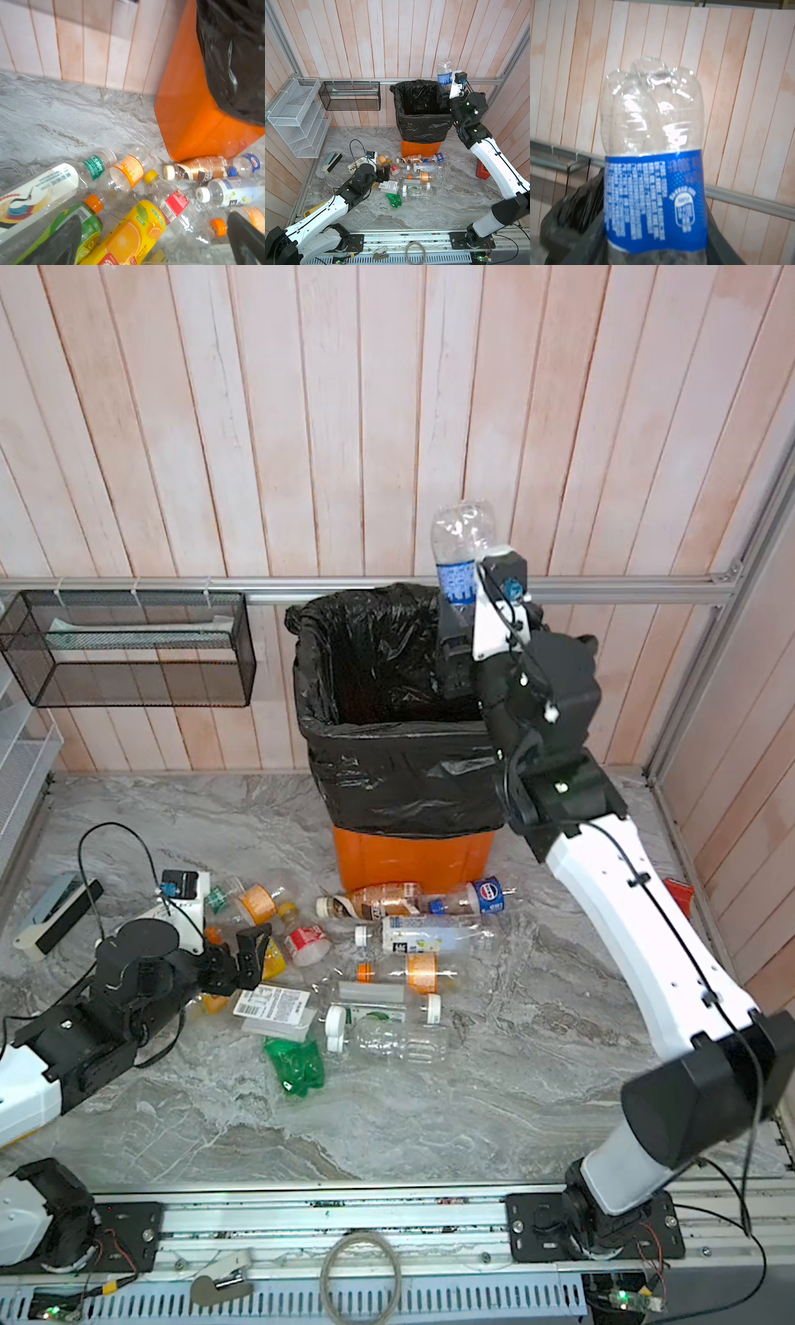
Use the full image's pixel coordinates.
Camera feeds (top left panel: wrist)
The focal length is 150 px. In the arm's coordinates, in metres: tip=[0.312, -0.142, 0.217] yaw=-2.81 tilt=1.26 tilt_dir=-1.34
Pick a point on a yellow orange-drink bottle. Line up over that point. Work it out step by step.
Yellow orange-drink bottle: at (130, 234)
Spot straight below the gripper: (119, 259)
Gap right in the image ≈ 0.011 m
Gap up in the image ≈ 0.028 m
Image right, in the arm's axes = (cos(yaw), sin(yaw)) = (cos(-2.81), sin(-2.81)) = (-0.946, -0.326)
Image up, in the arm's axes = (-sin(yaw), cos(yaw)) = (0.326, -0.946)
Move = gap right * image right + gap up * image up = 0.011 * (-0.946, -0.326) + 0.028 * (0.326, -0.946) = (-0.001, -0.030) m
Target = tip + move = (0.312, -0.142) + (-0.001, -0.030) = (0.311, -0.172) m
Distance to move = sqrt((-0.001)^2 + (-0.030)^2) = 0.030 m
Lined up before the move (within 0.02 m)? 0.030 >= 0.02, so no
